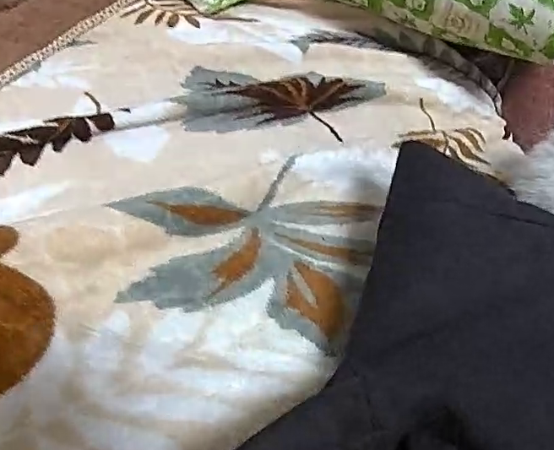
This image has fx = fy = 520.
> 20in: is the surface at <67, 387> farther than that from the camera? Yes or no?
no
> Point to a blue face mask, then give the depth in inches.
not visible
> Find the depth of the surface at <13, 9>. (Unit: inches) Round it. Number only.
17
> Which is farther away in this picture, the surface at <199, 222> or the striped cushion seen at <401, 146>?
not found
